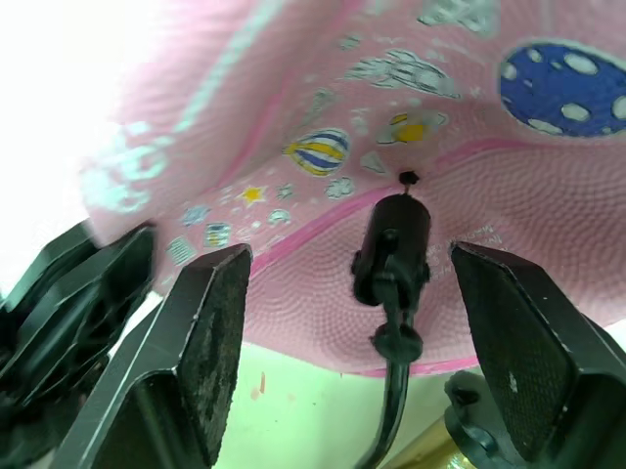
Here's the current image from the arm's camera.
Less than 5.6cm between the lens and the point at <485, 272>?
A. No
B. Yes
A

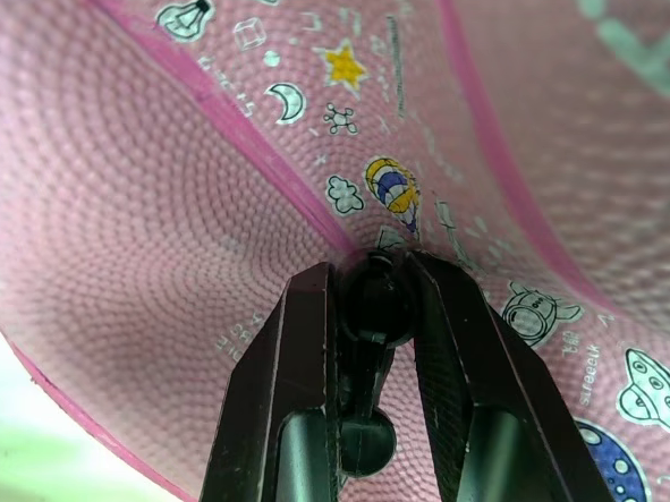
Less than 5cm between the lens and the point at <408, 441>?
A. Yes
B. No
B

